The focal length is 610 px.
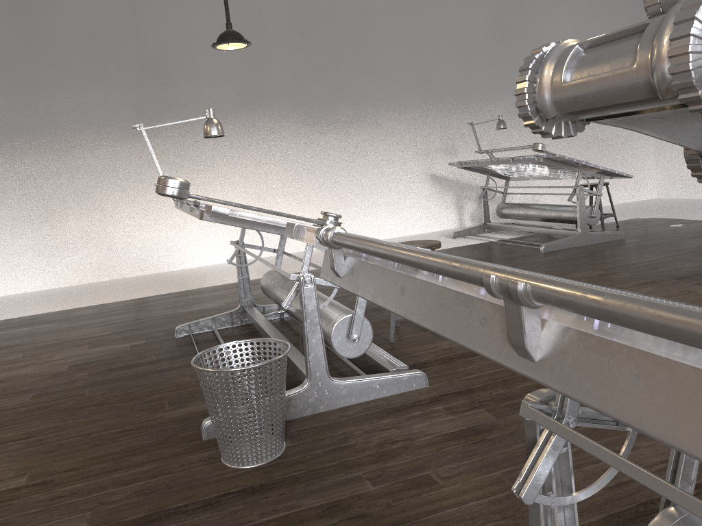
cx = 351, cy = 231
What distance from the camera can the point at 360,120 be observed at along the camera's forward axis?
781cm

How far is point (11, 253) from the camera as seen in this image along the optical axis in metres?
6.59

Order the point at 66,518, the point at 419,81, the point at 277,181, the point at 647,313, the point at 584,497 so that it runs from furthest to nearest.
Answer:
the point at 419,81 → the point at 277,181 → the point at 66,518 → the point at 584,497 → the point at 647,313

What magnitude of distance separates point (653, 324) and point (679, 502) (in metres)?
0.56

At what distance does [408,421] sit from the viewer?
2335mm

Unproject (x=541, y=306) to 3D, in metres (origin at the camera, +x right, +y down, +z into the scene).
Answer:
(0.11, 0.05, 0.36)

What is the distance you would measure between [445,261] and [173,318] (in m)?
4.39

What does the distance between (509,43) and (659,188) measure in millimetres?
3393

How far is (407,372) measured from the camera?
2.64 meters

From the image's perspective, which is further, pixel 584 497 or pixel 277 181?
pixel 277 181

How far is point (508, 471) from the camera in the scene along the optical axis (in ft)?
6.23

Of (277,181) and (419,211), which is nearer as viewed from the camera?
(277,181)

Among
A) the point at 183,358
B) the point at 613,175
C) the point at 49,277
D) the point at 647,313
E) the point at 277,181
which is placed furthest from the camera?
the point at 277,181

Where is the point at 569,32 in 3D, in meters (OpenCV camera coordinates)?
(3.16, -2.88, 8.79)

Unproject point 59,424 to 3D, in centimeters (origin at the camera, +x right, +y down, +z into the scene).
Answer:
(-128, 85, 267)

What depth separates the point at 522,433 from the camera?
2.14 m

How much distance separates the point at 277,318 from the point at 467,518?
267 centimetres

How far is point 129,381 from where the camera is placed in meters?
3.17

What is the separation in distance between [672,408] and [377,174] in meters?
7.70

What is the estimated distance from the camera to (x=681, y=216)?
23.8 feet

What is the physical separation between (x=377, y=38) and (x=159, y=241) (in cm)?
374

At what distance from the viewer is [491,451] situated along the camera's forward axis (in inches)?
80.3
